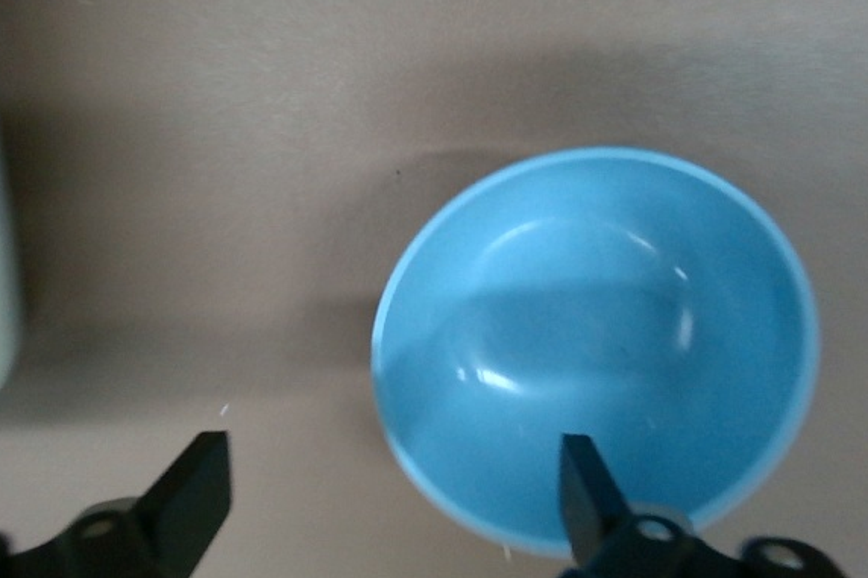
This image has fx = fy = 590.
<question>Which way, up or down in the wrist camera picture, should the jaws move so they point straight at the blue bowl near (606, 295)?</question>
<answer>up</answer>
<question>For alignment with the blue bowl, what lateral step should the arm take, in inches? Digits only. Positive means right.</question>
<answer>2.9</answer>
<question>How far away from the viewer does the blue bowl sit, in inches? Digits only.</question>
<answer>8.3</answer>
